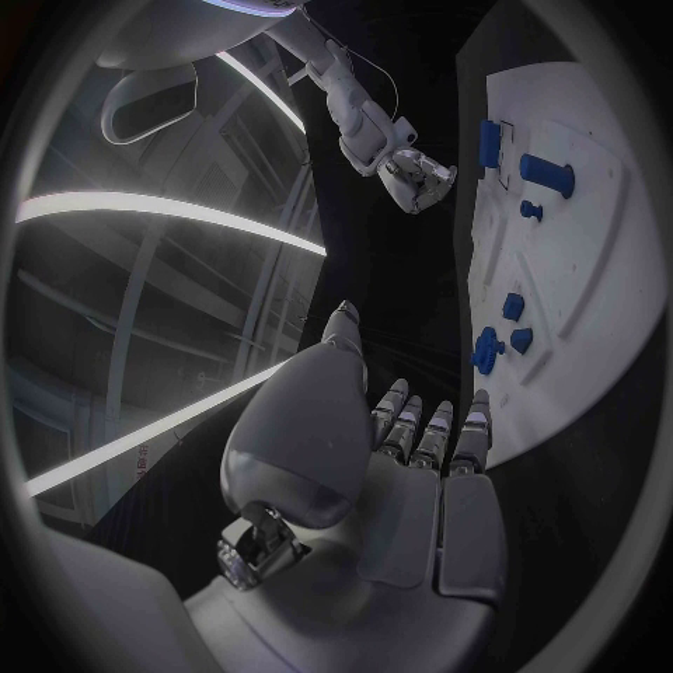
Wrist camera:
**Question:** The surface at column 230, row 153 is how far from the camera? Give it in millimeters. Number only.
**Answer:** 1928

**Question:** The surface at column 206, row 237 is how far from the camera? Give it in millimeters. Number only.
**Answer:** 1813

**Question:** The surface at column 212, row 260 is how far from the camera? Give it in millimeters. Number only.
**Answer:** 1917

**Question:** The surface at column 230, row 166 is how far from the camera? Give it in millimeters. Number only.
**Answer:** 1983

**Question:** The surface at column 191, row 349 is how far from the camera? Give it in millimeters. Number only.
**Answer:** 1883

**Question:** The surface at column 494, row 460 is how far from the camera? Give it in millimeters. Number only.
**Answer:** 163

